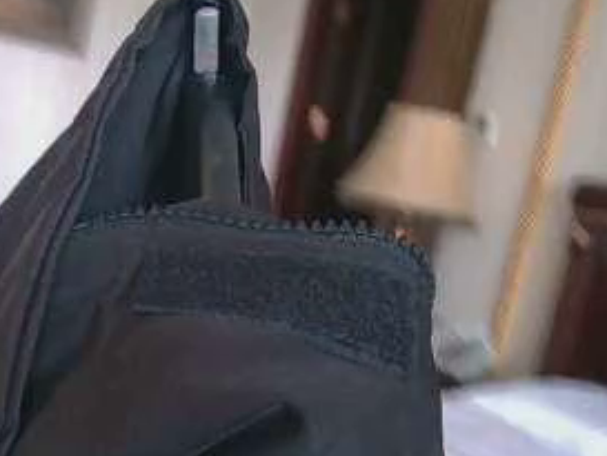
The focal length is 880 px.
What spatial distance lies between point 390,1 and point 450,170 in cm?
154.1

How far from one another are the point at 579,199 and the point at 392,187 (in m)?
0.514

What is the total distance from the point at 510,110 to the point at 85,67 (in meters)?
1.682

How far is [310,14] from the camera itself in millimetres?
3964

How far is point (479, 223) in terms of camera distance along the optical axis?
9.510ft

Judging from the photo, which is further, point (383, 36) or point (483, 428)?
point (383, 36)

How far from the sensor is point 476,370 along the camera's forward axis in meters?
2.532

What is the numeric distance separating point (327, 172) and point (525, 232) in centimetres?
147.7

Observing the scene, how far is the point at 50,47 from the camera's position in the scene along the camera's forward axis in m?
3.455

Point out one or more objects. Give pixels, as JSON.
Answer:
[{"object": "black clothes", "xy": [118, 412]}]

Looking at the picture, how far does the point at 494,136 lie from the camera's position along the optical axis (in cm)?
291.0

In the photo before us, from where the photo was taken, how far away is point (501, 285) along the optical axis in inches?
109.38

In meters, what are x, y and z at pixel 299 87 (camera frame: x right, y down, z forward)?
(-0.031, -0.606, 3.964)

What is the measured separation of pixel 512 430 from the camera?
178.6 centimetres

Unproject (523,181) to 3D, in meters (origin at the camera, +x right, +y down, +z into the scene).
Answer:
(0.645, -0.132, 2.778)

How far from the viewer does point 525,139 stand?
9.187 ft
